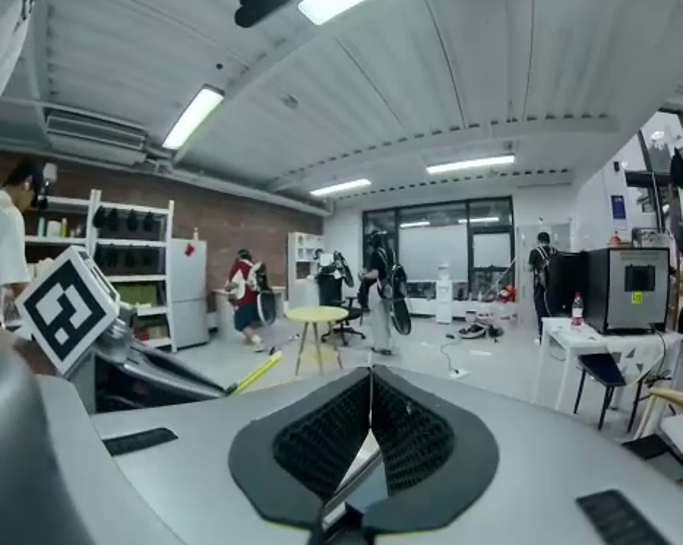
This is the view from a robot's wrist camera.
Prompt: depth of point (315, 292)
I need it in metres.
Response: roughly 4.863 m

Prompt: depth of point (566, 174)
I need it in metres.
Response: roughly 2.565 m

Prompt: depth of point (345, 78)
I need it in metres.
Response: roughly 1.628 m

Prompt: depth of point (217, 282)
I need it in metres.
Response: roughly 3.646 m

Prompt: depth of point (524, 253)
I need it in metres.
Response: roughly 2.926 m

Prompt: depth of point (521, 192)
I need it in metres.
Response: roughly 3.206 m

